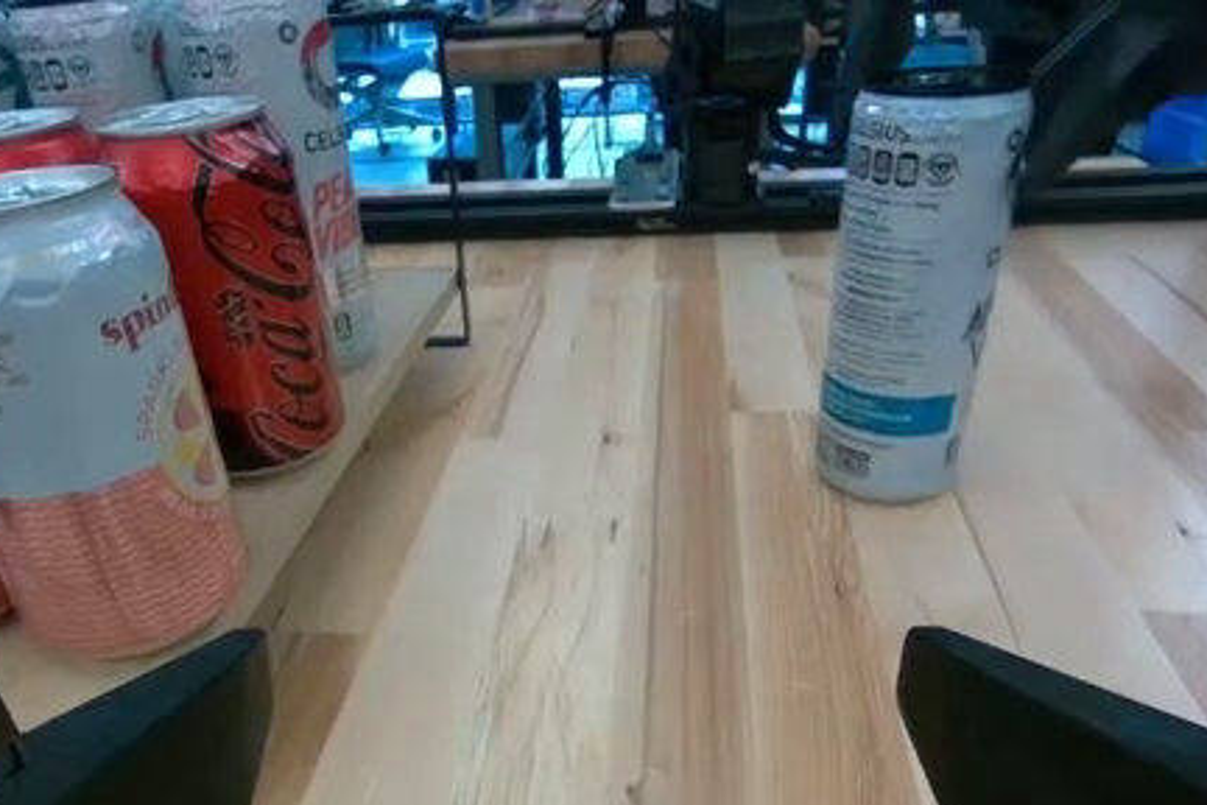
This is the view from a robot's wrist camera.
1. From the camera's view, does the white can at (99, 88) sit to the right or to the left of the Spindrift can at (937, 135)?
left
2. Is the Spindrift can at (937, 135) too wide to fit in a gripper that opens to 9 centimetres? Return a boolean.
false
